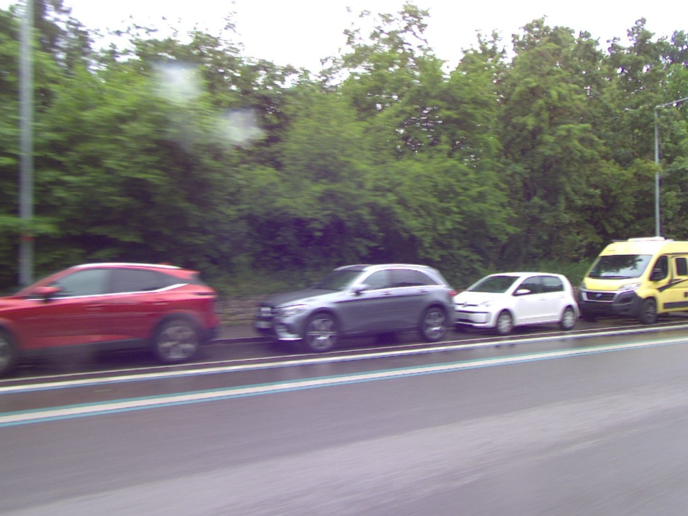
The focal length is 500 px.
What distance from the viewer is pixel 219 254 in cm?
1506

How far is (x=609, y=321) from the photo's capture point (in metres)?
14.0

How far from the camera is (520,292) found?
12.5m

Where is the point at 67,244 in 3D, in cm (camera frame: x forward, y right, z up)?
(1077, -612, 28)

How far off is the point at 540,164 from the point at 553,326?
868 centimetres

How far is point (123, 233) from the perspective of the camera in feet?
33.5

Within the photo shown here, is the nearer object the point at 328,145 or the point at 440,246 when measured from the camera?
the point at 328,145

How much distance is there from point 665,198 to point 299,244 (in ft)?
53.3

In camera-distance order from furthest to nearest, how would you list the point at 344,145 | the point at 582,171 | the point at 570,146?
the point at 582,171
the point at 570,146
the point at 344,145

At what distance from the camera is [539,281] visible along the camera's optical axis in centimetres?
1308

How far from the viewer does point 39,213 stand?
10202 mm

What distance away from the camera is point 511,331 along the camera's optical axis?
12119 mm

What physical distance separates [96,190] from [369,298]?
6346mm

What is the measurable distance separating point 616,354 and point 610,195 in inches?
605

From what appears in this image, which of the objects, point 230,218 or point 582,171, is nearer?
point 230,218

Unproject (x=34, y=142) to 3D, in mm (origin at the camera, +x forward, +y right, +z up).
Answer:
(10348, -6603, 2354)

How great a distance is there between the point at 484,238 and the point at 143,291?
14.0 m

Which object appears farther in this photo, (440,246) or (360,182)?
(440,246)

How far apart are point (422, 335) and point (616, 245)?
902 cm

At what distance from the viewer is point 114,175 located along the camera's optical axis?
1016cm

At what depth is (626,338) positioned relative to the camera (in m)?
10.5

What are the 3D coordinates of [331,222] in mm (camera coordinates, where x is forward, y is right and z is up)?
(14913, -385, 1007)

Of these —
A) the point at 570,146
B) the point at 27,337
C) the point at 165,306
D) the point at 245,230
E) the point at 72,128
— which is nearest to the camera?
the point at 27,337
